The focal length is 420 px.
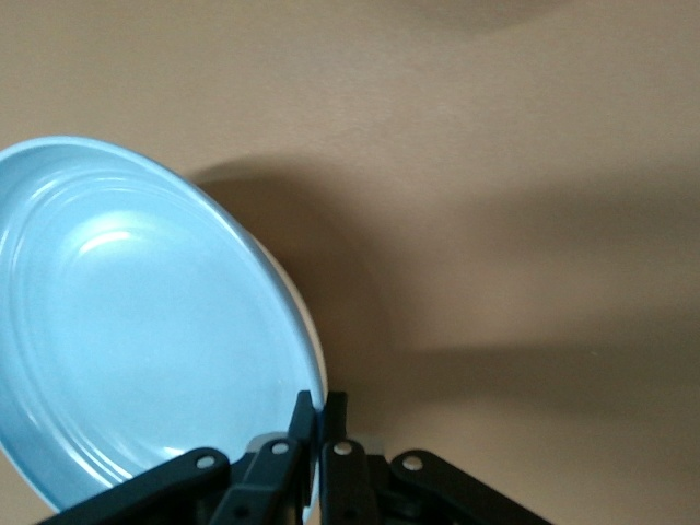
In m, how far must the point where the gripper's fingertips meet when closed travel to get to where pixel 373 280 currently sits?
0.07

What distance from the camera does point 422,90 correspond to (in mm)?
187

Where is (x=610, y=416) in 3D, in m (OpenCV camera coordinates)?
(0.119, 0.070, 0.193)

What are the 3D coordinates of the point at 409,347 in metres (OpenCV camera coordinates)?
(0.029, 0.042, 0.217)

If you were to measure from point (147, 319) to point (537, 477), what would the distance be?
21.4 cm

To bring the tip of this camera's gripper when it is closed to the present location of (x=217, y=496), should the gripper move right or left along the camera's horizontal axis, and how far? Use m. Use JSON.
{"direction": "left", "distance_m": 0.023}

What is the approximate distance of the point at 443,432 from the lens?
222mm

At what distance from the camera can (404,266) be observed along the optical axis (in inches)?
8.19

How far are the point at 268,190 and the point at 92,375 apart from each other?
0.14 meters

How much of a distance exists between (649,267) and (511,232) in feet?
0.19

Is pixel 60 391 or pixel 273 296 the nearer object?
pixel 273 296

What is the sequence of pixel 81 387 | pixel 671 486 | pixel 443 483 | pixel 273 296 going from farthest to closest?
1. pixel 81 387
2. pixel 671 486
3. pixel 273 296
4. pixel 443 483

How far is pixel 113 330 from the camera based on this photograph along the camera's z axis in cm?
22.3

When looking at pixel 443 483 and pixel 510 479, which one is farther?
pixel 510 479

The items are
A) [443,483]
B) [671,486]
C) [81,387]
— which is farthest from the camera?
[81,387]

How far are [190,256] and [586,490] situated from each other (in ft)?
0.73

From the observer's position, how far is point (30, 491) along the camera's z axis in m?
0.30

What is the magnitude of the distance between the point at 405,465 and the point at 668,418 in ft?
0.49

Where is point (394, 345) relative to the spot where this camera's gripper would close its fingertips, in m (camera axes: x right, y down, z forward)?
(0.032, -0.018, 0.055)

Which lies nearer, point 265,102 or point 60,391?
point 265,102

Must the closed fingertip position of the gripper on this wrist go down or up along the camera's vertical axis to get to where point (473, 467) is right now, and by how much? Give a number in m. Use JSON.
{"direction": "down", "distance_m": 0.047}

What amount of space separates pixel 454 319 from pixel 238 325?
4.08 inches

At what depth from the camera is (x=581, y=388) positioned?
0.637ft

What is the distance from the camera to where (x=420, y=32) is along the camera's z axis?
7.17 inches

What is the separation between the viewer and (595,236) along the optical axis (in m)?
0.18

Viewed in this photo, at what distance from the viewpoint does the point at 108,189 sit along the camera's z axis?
0.638 feet

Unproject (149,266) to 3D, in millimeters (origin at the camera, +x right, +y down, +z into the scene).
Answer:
(-100, 1, 208)
